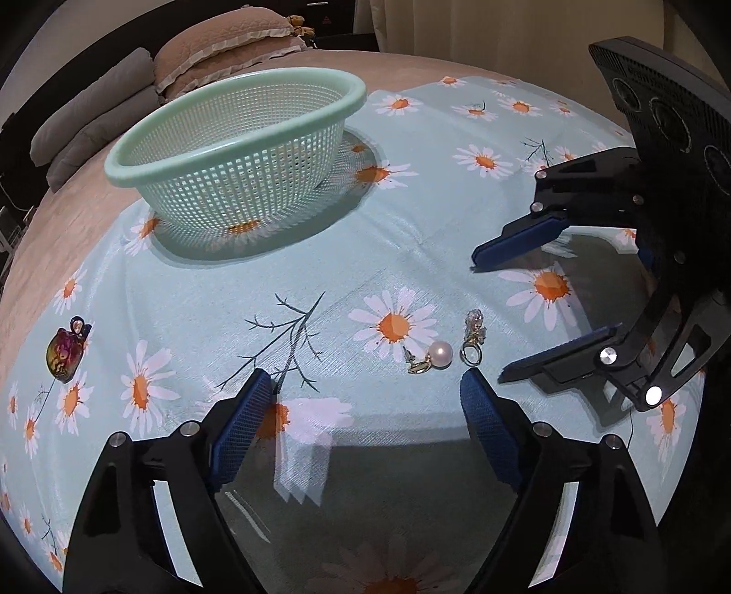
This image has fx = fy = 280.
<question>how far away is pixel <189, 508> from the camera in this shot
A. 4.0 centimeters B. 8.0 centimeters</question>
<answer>A</answer>
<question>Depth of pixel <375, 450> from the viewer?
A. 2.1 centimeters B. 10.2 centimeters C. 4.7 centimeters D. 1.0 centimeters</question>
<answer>B</answer>
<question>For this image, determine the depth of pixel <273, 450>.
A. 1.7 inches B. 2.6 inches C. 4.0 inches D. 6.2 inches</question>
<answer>C</answer>
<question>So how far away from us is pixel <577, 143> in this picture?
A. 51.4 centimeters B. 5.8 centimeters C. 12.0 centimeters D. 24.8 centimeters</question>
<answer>D</answer>
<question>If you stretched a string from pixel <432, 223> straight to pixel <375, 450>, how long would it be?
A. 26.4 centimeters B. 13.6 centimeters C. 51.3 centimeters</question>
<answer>B</answer>
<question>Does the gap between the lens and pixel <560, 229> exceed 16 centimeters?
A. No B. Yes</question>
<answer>A</answer>
